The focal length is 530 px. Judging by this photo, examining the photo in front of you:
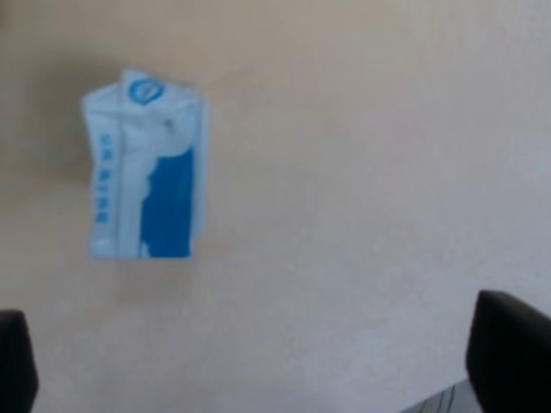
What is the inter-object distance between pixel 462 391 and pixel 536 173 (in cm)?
15.3

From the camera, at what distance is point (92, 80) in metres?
0.28

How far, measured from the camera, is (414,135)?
0.31 m

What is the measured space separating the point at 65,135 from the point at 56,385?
0.510ft

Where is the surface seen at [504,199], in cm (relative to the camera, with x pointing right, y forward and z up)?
(13.8, 32.8, 1.1)

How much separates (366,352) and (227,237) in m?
0.12

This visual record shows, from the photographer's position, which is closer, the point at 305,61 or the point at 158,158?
the point at 158,158

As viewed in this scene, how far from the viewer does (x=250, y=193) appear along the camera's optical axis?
0.31 meters

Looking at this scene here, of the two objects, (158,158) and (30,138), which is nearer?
(158,158)

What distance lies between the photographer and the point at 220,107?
0.966 ft

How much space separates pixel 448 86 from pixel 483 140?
40mm

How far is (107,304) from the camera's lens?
12.53 inches

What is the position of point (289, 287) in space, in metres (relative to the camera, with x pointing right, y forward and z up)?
(0.006, 0.328, -0.044)

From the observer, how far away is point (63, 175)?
11.61 inches

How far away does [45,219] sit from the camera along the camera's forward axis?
0.986 feet

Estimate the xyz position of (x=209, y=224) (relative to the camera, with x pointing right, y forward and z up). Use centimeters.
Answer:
(-4.2, 31.2, -0.4)

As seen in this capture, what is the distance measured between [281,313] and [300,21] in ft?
0.57

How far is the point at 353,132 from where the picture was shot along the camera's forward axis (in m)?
0.31

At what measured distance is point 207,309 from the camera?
32.6 cm

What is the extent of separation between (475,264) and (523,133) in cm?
8.5
